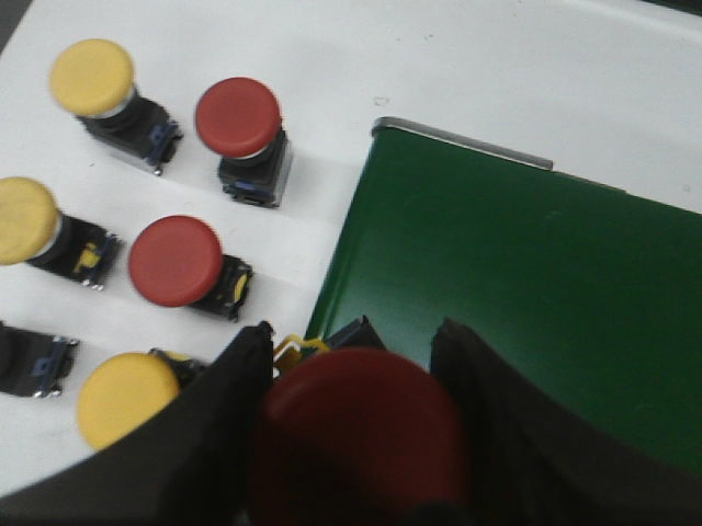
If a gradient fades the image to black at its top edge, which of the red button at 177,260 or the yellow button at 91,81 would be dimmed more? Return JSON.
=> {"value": "the yellow button"}
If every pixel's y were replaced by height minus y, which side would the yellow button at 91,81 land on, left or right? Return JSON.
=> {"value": "left"}
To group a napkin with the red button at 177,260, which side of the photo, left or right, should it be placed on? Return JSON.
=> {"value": "left"}
